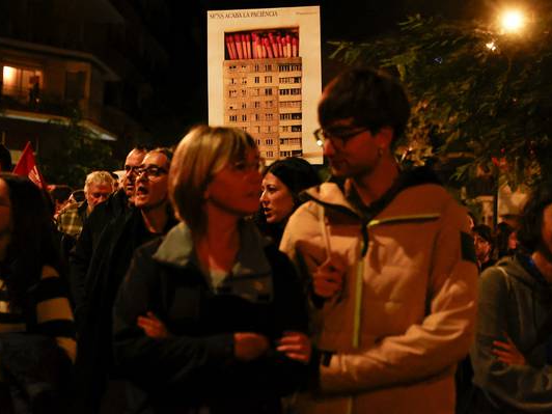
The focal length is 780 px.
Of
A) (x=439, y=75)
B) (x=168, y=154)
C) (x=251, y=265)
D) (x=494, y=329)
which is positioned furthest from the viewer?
(x=439, y=75)

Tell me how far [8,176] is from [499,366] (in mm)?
2598

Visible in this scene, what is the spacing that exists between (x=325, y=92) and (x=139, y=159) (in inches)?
132

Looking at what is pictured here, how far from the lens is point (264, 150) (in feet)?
26.8

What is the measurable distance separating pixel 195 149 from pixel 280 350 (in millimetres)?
802

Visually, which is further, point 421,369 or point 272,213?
point 272,213

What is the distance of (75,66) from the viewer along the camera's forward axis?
43.9 meters

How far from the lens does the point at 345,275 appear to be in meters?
2.96

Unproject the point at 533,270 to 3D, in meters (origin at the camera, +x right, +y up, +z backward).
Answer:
(1.27, -0.31, -3.83)

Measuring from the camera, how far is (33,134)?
138 ft

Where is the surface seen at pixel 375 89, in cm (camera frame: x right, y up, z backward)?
(38, 45, -298)

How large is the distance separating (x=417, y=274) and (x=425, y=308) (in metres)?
0.16

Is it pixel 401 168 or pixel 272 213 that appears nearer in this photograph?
pixel 401 168

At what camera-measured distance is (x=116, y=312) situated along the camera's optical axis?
9.22 ft

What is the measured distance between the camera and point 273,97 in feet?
27.0

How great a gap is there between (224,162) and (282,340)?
0.69 meters

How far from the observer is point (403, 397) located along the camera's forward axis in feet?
9.52

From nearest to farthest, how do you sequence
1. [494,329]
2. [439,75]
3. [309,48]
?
[494,329] → [309,48] → [439,75]

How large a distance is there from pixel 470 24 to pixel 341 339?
29.8 feet

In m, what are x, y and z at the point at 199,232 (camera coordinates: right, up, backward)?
(-0.28, -0.10, -2.91)

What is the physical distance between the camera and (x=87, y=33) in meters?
46.5

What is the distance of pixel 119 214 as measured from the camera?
571 cm

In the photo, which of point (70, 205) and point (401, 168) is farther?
point (70, 205)
